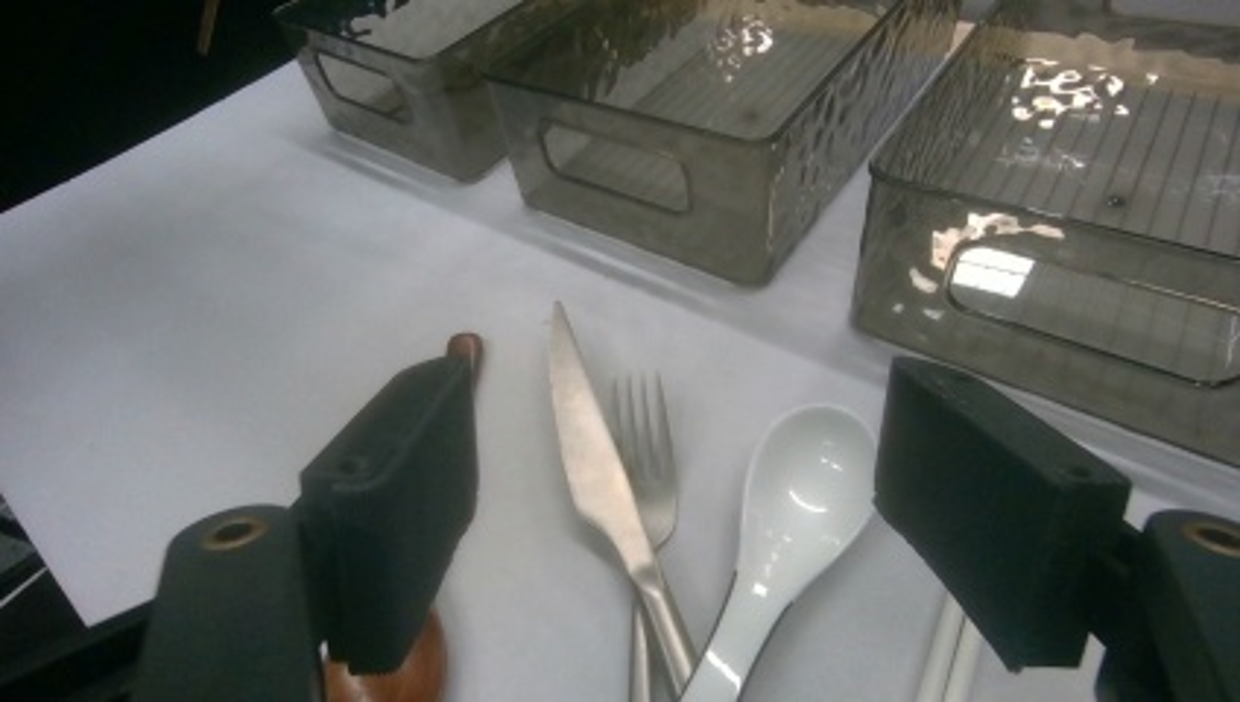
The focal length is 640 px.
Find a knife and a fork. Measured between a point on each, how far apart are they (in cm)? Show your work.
Knife: at (595, 475), depth ≈ 22.2 cm
Fork: at (644, 431), depth ≈ 24.7 cm
Difference across the image ≈ 2.2 cm
Depth difference = 24.7 - 22.2 = 2.5 cm
Straight-line distance = √(difference across the image² + depth difference²) = √(2.2² + 2.5²) = 3.3 cm
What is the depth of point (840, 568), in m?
0.204
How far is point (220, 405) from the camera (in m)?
0.289
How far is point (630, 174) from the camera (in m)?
0.284
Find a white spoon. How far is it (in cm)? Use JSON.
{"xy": [808, 513], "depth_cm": 20.5}
